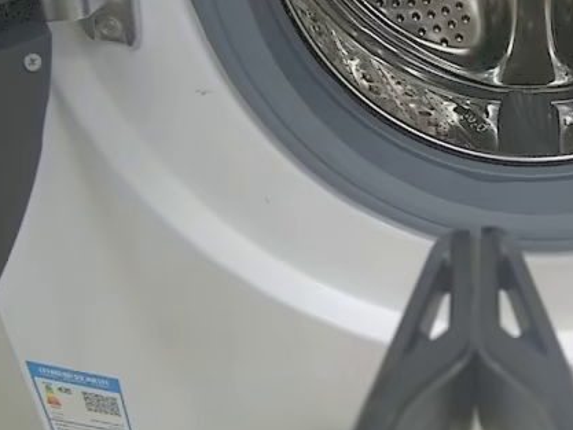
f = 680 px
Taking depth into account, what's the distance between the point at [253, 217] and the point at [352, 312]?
Approx. 3.5 inches
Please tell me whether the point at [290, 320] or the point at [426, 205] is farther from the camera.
The point at [290, 320]
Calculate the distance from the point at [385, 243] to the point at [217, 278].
Approx. 4.2 inches
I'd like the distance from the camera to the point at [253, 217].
Approx. 17.2 inches
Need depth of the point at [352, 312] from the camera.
Approx. 17.7 inches
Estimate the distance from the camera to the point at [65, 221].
Approx. 18.0 inches
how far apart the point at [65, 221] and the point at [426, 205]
Approx. 8.5 inches
